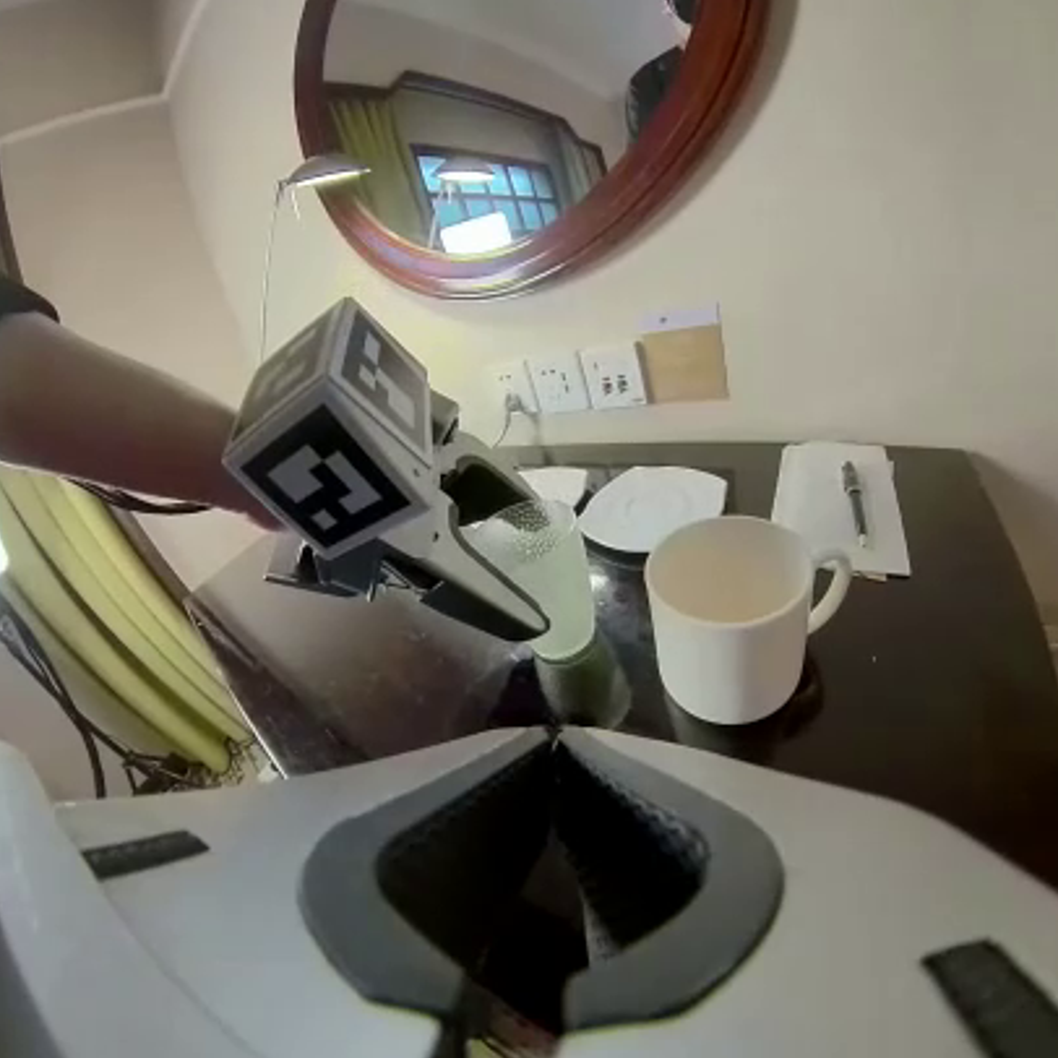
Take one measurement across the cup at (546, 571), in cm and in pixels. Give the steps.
True span ≈ 10.8 cm
Opposite edges: (510, 509), (588, 641)
Apparent span = sqrt((588 - 510)^2 + (641 - 509)^2) = 153 px
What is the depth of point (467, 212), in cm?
46.7
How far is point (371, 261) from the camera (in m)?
0.58
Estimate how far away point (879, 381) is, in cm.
35.0
